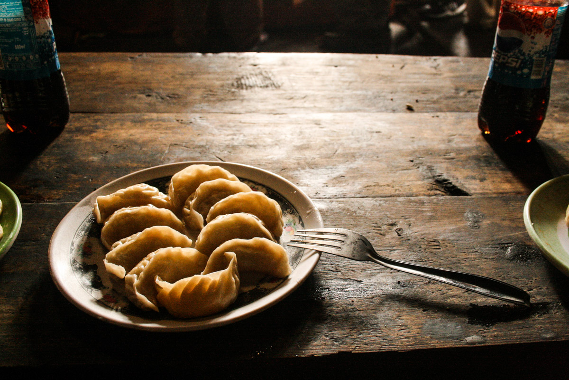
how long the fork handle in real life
133 millimetres

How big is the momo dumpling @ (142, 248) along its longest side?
68 millimetres

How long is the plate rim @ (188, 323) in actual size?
210 millimetres

